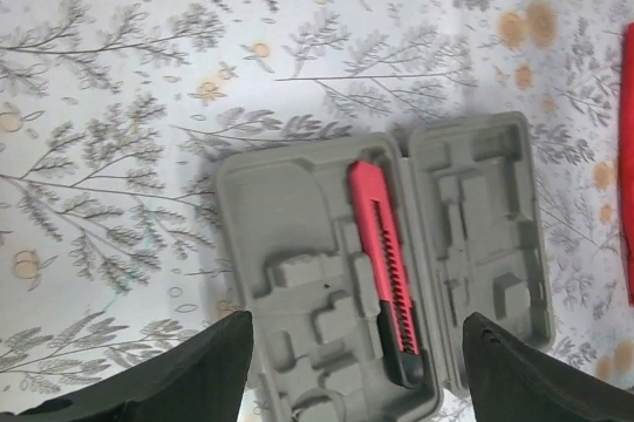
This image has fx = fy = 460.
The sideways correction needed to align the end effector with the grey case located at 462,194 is 7.5 cm to the right.
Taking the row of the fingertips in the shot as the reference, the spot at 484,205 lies above it.
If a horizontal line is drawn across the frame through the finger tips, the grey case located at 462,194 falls above it.
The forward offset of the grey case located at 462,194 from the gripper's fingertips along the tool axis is 17.5 cm.
